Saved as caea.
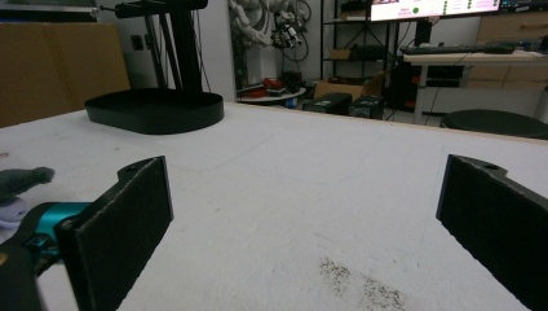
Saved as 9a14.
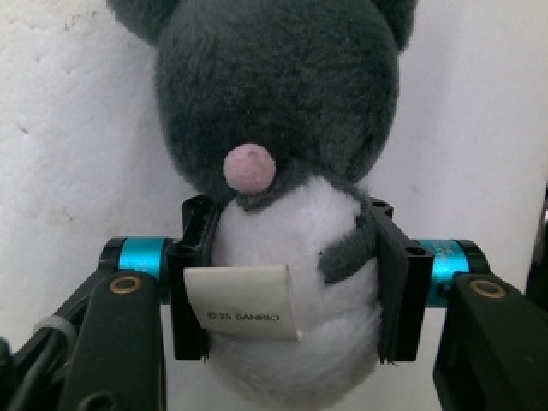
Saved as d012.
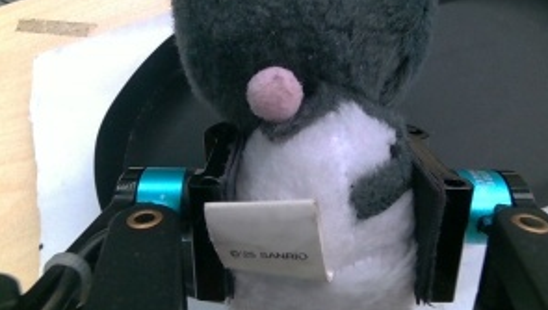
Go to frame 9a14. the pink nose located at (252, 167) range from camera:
74 mm.
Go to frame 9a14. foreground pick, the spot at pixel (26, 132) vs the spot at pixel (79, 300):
The spot at pixel (79, 300).
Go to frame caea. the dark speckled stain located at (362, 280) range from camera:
156 mm.
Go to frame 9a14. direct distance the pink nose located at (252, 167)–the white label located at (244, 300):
26 mm.
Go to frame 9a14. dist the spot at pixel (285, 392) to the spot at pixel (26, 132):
114 mm.
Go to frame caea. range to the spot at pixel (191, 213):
226 mm.
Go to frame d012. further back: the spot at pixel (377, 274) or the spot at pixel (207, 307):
The spot at pixel (207, 307).
